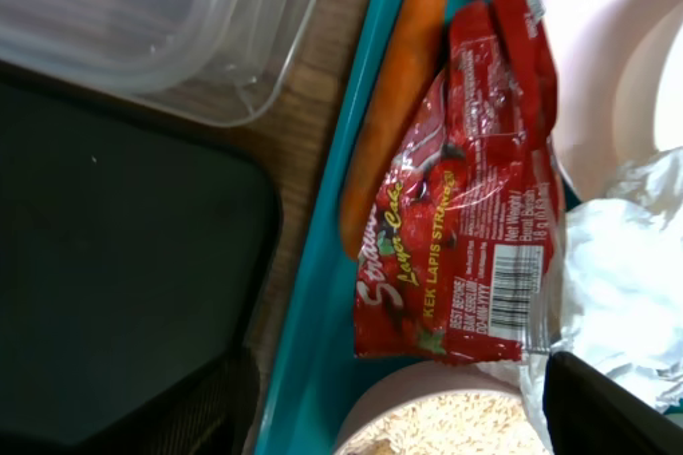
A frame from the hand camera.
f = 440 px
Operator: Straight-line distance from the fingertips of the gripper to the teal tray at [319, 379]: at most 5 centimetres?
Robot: No.
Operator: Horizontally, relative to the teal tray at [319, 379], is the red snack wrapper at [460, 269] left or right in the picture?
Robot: Right.
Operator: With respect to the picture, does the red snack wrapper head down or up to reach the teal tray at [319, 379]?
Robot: Down.
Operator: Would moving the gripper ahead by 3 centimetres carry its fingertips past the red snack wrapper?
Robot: No.
